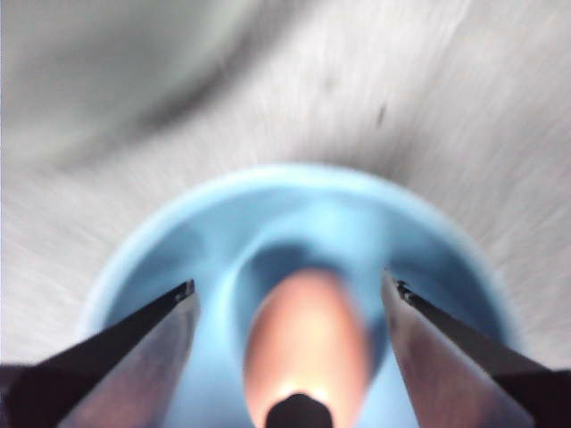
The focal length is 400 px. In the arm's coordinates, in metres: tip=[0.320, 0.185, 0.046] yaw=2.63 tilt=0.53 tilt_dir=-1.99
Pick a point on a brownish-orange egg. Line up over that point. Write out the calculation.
Brownish-orange egg: pixel (309, 340)
Spot straight below the gripper: (292, 290)
Gap right in the picture ≈ 0.006 m
Gap up in the picture ≈ -0.014 m
Picture right, in the arm's axes = (cos(yaw), sin(yaw)) = (cos(2.63), sin(2.63)) = (-0.872, 0.490)
Picture up, in the arm's axes = (-sin(yaw), cos(yaw)) = (-0.490, -0.872)
Move = gap right × picture right + gap up × picture up = 0.006 × (-0.872, 0.490) + (-0.014) × (-0.490, -0.872) = (0.002, 0.015) m
New position = tip + move = (0.320, 0.185) + (0.002, 0.015) = (0.322, 0.200) m
Distance to move = √(0.002² + 0.015²) = 0.015 m
Lined up before the move (within 0.02 m)? 0.015 < 0.02, so yes
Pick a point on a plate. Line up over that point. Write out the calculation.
Plate: pixel (178, 258)
Spot straight below the gripper: (292, 290)
Gap right in the picture ≈ -0.035 m
Gap up in the picture ≈ 0.010 m
Picture right, in the arm's axes = (cos(yaw), sin(yaw)) = (cos(2.63), sin(2.63)) = (-0.872, 0.490)
Picture up, in the arm's axes = (-sin(yaw), cos(yaw)) = (-0.490, -0.872)
Move = gap right × picture right + gap up × picture up = -0.035 × (-0.872, 0.490) + 0.010 × (-0.490, -0.872) = (0.026, -0.026) m
New position = tip + move = (0.320, 0.185) + (0.026, -0.026) = (0.346, 0.159) m
Distance to move = √(0.026² + (-0.026)²) = 0.037 m
Lined up before the move (within 0.02 m)? 0.037 ≥ 0.02, so no
